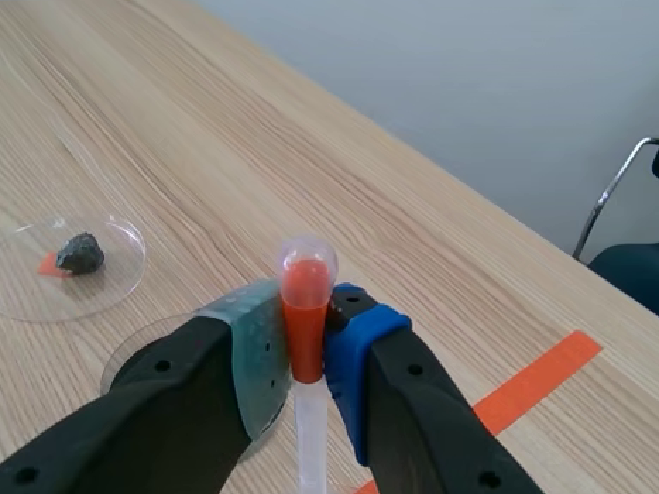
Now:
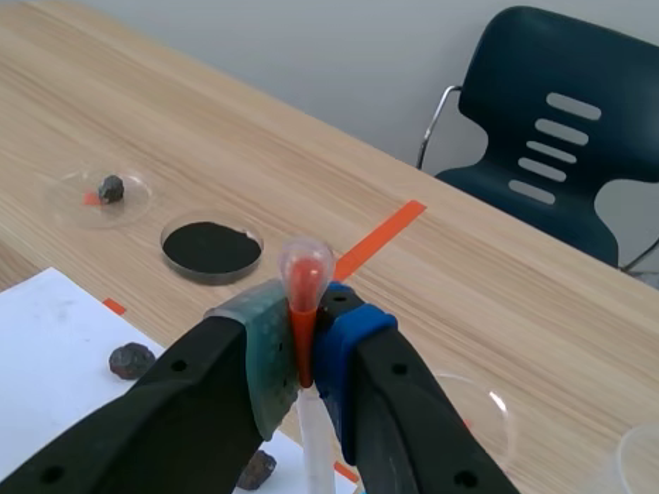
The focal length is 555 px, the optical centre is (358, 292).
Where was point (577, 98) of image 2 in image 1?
out of view
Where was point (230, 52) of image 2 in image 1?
[367, 73]
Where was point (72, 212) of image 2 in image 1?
[11, 284]
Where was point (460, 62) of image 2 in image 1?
out of view
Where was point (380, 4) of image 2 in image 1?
[563, 25]
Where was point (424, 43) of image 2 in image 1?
[615, 78]
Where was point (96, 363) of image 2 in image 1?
out of view
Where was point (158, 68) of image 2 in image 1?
[246, 79]
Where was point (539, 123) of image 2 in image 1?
out of view
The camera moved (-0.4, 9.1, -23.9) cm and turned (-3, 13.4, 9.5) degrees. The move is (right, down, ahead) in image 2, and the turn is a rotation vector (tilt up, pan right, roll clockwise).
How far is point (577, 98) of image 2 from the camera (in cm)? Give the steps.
Same point in image 1: out of view, so can't triangulate
Estimated depth ≈ 106.2 cm
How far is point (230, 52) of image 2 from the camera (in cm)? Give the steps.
Same point in image 1: (367, 73)
Lens distortion: small
With the camera's turn undone = (367, 73) rotated by (3, -13.4, -9.5) degrees = (193, 44)
Parallax in x = 193 - 230 = -37 px
Pixels from centre = 193 - 358 = -165 px
Depth = (focal length × move right - pixels from centre × move ahead) / parallax = (555 × (-0.4) - (-165) × (-23.9)) / (-37) = (-222 - 3943.5) / (-37) = -4165.5 / (-37) = 112.6 cm
